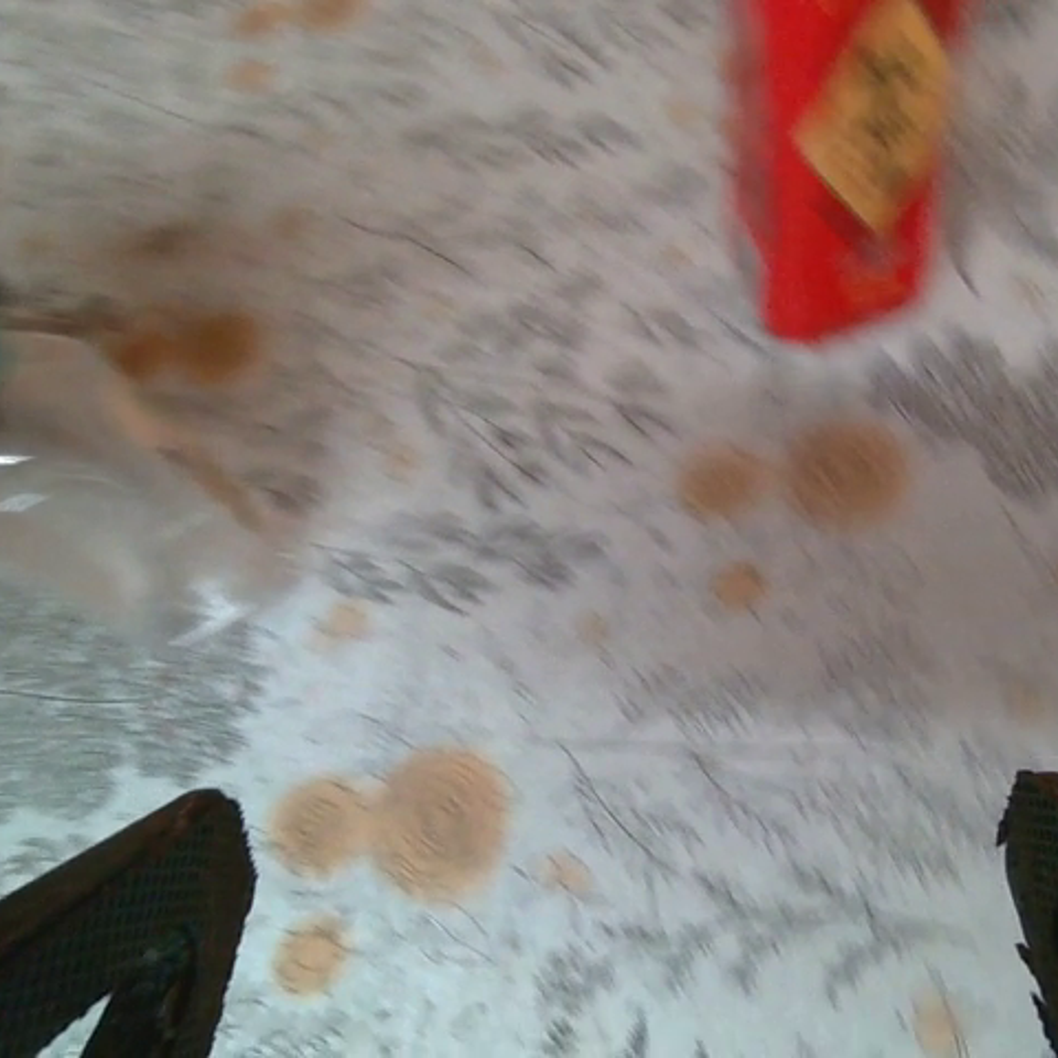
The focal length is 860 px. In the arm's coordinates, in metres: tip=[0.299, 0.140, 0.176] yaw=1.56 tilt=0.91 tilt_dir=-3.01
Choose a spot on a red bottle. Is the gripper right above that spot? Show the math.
Red bottle: pixel (851, 153)
Where the gripper would land: (736, 886)
Error right in the image ≈ 0.050 m
Error up in the image ≈ 0.172 m
Image right, in the arm's axes = (cos(yaw), sin(yaw)) = (cos(1.56), sin(1.56)) = (0.011, 1.000)
Image up, in the arm's axes = (-sin(yaw), cos(yaw)) = (-1.000, 0.011)
Move = error right * image right + error up * image up = 0.050 * (0.011, 1.000) + 0.172 * (-1.000, 0.011) = (-0.171, 0.052) m
Goal = tip + move = (0.299, 0.140) + (-0.171, 0.052) = (0.128, 0.192) m
Length of the move = sqrt((-0.171)^2 + 0.052^2) = 0.179 m
Lined up (within 0.02 m)? 0.179 >= 0.02, so no
